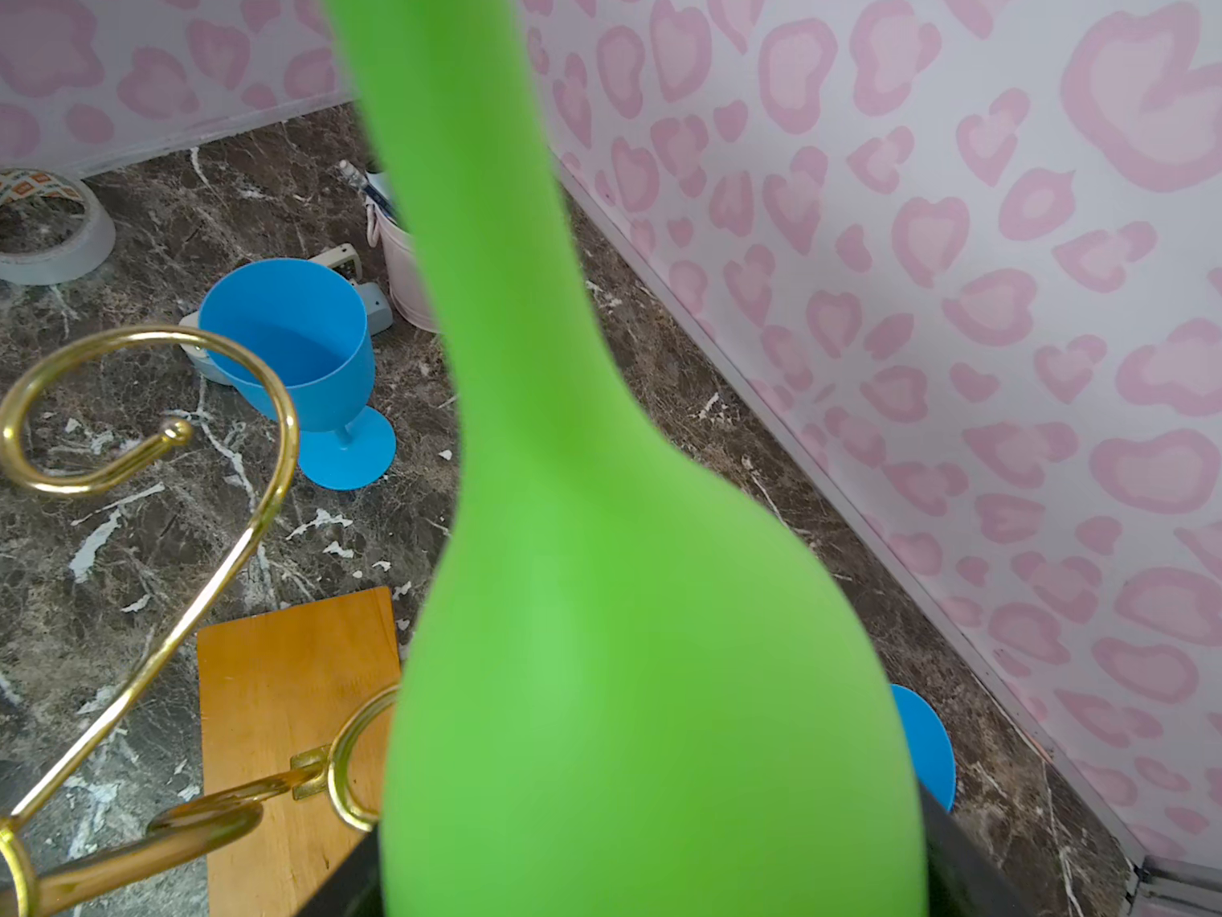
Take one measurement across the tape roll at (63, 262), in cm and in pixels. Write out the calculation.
Actual span ≈ 9.5 cm
Opposite edges: (24, 284), (29, 169)
Apparent span = √((29 − 24)² + (284 − 169)²) = 115 px
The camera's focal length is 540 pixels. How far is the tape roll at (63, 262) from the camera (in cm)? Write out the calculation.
Distance = focal length × actual span / apparent span = 540 × 9.5 / 115 = 44.6 cm
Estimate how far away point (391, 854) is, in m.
0.061
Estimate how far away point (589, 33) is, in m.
0.535
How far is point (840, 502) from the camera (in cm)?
60.0
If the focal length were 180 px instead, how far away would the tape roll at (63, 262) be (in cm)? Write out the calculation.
Distance = focal length × actual span / apparent span = 180 × 9.5 / 115 = 14.9 cm
